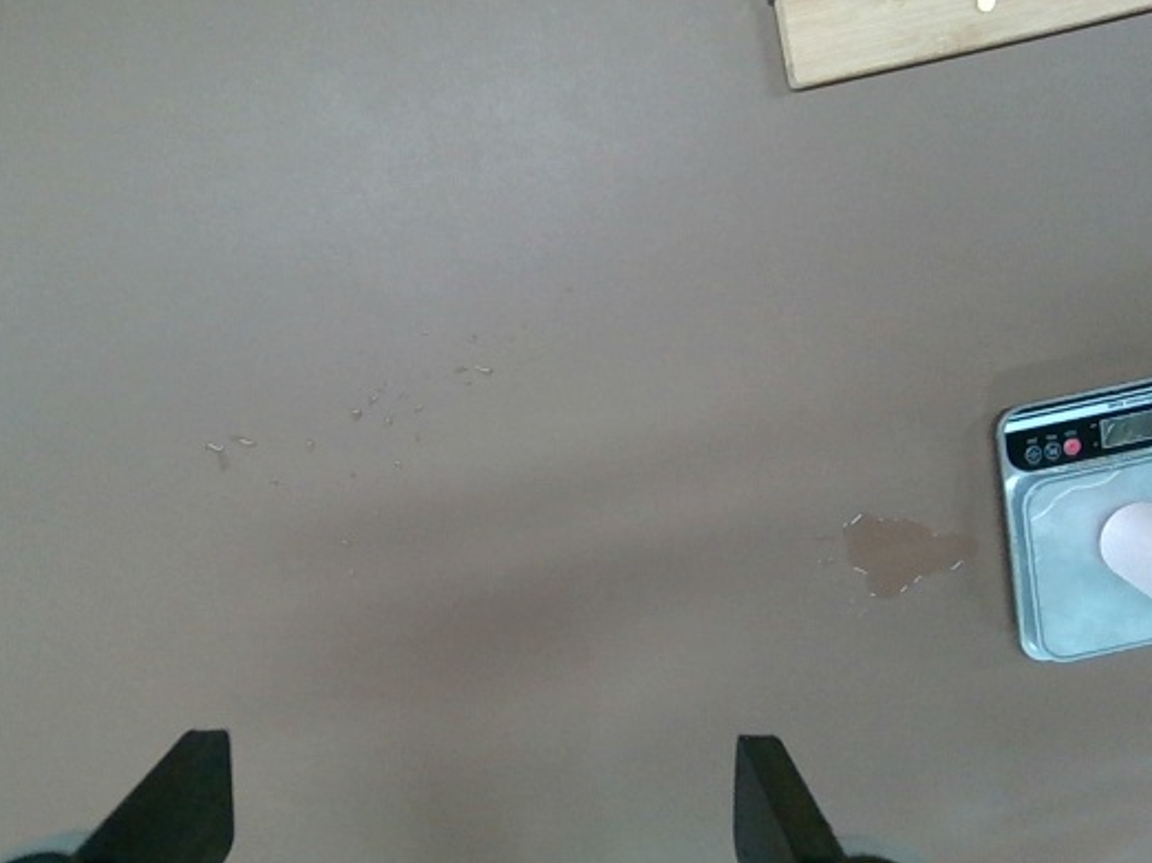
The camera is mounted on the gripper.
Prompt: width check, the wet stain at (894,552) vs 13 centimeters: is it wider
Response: no

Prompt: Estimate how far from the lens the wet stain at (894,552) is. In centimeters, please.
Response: Somewhere near 65 centimeters.

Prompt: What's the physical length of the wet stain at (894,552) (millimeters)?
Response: I'd guess 93 millimeters.

